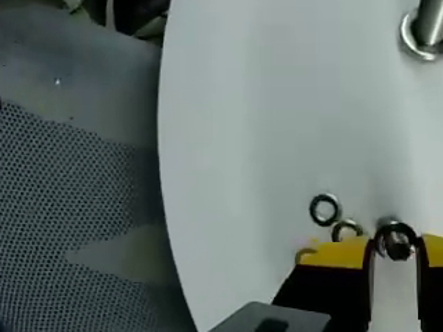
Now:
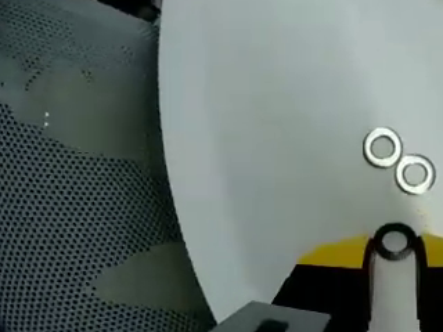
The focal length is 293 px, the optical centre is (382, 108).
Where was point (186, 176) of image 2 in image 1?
[173, 196]
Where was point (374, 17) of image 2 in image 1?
[339, 88]
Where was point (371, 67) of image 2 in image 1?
[326, 138]
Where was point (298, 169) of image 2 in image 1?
[256, 212]
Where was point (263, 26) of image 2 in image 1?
[244, 79]
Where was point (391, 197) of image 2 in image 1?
hidden
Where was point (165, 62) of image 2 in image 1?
[163, 91]
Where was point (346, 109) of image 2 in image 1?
[299, 173]
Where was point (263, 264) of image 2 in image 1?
[224, 275]
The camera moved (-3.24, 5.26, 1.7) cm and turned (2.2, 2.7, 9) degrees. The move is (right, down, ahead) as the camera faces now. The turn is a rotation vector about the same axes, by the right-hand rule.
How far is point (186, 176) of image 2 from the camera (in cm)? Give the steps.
In image 1: (173, 196)
Lens distortion: too large to triangulate
Depth ≈ 13.5 cm
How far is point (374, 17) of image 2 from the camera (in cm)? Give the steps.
In image 1: (339, 88)
Lens distortion: small
With the camera's turn undone = (339, 88) rotated by (-2.2, -2.7, -9) degrees = (323, 107)
Parallax in y = 107 - 17 = 90 px
Pixels from centre = 107 - 108 = -1 px
Depth = (focal length · move down - pixels from centre · move ahead) / parallax = (293 · 5.26 - (-1) · 1.7) / 90 = (1541.18 - (-1.7)) / 90 = 1542.88 / 90 = 17.1 cm
